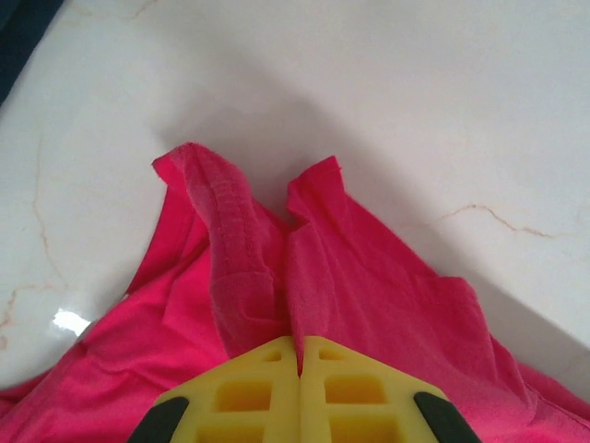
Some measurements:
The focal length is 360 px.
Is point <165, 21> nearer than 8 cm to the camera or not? no
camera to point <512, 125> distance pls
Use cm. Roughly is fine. Depth: 23 cm.
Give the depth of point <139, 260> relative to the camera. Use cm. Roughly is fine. Around 20 cm.
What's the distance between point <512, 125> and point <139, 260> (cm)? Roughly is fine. Best guess: 24 cm.
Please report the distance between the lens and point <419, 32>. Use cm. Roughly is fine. 21 cm, roughly.
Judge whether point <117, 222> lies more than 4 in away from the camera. yes
